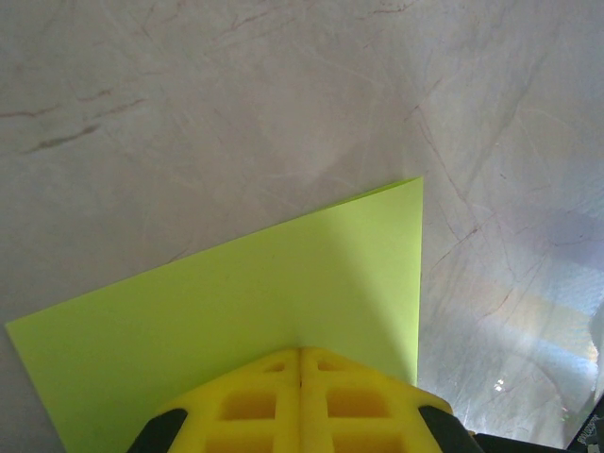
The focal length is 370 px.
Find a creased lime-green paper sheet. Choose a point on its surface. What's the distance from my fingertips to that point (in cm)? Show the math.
Where the fingertips would meet: at (299, 368), depth ≈ 9.3 cm
Creased lime-green paper sheet: at (326, 278), depth ≈ 9.2 cm
Forward = object depth - fingertip depth = 9.2 - 9.3 = -0.1 cm
Right of the fingertips ≈ 0.7 cm
Down from the fingertips ≈ -2.3 cm
Total distance = √(forward² + right² + down²) = √((-0.1)² + 0.7² + (-2.3)²) = 2.4 cm
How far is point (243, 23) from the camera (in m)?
0.064
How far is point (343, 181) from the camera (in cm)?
8.8
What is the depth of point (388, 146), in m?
0.094
